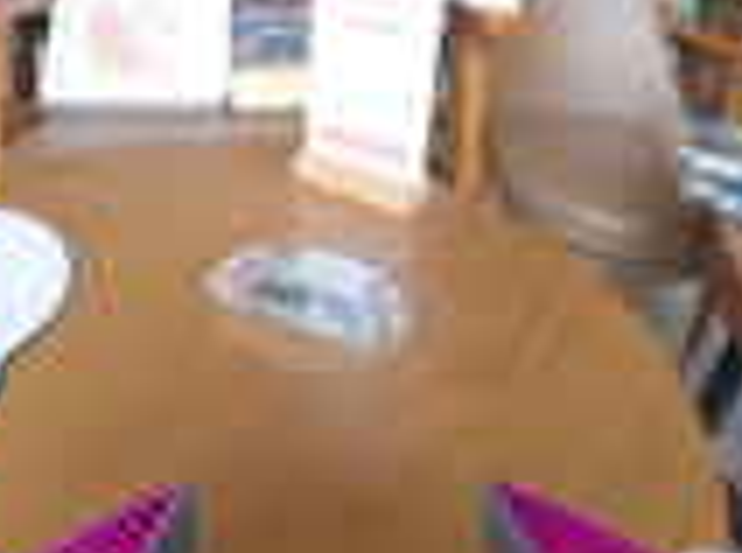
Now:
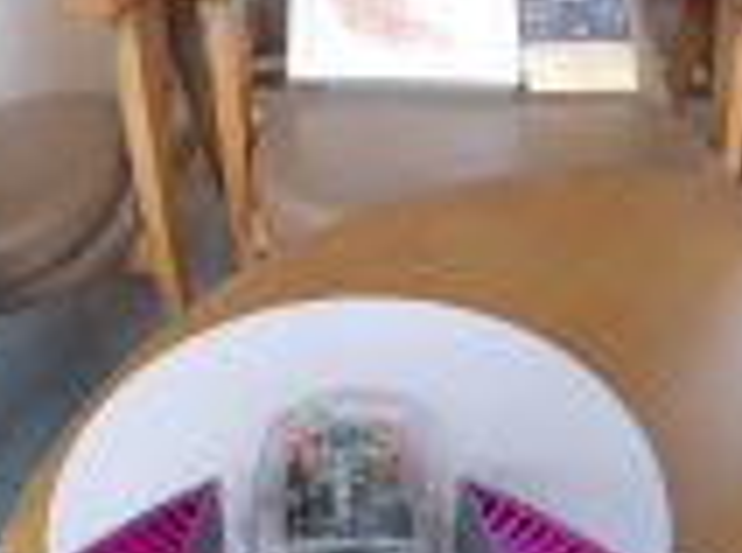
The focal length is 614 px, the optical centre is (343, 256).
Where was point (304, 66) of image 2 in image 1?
[55, 92]
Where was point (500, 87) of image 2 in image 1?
[208, 106]
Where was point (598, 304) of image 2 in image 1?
[99, 211]
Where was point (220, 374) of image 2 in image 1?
out of view
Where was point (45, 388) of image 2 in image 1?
out of view
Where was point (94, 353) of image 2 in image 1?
out of view
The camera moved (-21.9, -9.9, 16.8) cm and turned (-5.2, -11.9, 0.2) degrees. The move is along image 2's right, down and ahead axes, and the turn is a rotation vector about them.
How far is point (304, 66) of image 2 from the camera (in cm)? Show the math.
Same point in image 1: (55, 92)
Lens distortion: too large to triangulate
Depth ≈ 75.5 cm
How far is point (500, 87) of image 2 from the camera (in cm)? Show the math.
Same point in image 1: (208, 106)
Lens distortion: too large to triangulate
Depth ≈ 75.6 cm
